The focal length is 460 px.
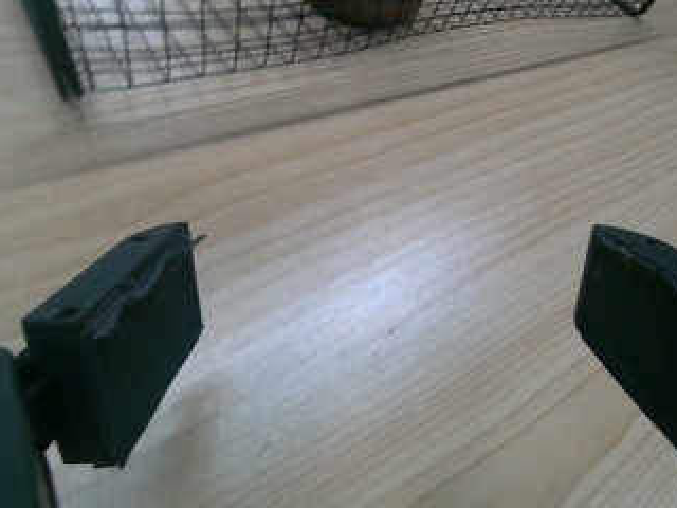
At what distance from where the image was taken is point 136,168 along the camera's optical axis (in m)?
0.164

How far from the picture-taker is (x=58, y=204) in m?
0.151

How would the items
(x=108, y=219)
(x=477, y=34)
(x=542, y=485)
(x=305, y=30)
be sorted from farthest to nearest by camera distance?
(x=477, y=34) → (x=305, y=30) → (x=108, y=219) → (x=542, y=485)

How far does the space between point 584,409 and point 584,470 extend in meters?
0.019

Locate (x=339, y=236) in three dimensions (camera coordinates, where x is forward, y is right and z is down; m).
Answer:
(0.164, 0.001, -0.006)

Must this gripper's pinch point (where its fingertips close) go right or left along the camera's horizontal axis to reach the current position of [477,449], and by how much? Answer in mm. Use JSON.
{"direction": "right", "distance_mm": 25}

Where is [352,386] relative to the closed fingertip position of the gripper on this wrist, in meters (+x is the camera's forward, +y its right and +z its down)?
(0.024, -0.011, 0.037)

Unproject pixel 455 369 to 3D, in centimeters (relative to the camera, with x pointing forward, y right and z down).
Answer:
(14.3, 3.7, 3.6)

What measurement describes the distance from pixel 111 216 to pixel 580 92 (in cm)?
24.1

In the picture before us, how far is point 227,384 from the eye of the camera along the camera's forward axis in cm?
13.0

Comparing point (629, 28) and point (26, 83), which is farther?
point (629, 28)

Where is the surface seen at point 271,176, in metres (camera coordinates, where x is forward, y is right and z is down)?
(0.173, -0.025, -0.029)

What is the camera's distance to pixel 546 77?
24.7 centimetres

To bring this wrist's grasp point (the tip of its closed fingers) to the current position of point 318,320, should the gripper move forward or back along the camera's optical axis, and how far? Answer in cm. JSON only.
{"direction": "forward", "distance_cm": 3.4}

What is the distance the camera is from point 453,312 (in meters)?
0.155

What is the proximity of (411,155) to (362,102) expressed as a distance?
3.5cm

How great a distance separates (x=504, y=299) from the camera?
16.1 centimetres

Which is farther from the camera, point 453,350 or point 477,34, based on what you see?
point 477,34

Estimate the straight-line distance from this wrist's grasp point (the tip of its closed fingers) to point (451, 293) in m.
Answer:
0.055

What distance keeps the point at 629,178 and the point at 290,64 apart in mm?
169

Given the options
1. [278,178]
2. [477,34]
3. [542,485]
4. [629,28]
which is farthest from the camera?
[629,28]

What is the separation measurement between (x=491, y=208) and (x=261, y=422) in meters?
0.121

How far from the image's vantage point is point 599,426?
0.141 meters

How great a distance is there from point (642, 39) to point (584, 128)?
134 millimetres

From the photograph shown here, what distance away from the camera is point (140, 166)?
0.165 meters

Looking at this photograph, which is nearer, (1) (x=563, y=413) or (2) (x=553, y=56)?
(1) (x=563, y=413)

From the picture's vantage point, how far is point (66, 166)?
15.9 cm
